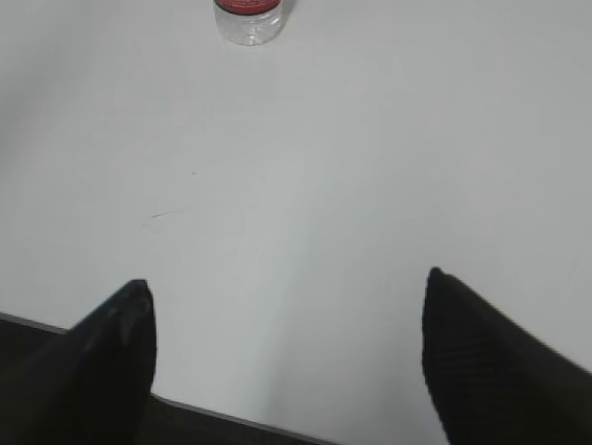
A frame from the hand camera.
### Please identify which of the spot at (233, 365) and the spot at (278, 57) is nearest the camera.
spot at (233, 365)

### depth from camera for the spot at (151, 268)
Give it in centimetres. Leave out the unit.
36.0

### In this picture, how far from the camera is the spot at (576, 314) (centimetres)? Leave out the unit.
35.0

